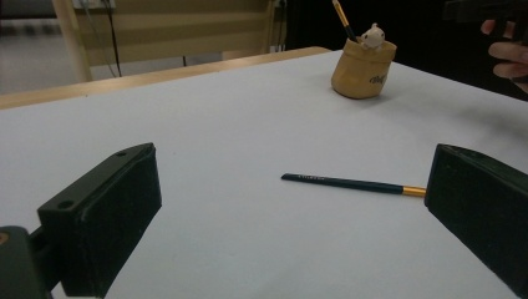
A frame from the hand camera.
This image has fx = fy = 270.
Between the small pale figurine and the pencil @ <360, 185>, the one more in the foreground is the pencil.
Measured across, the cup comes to 73 millimeters.
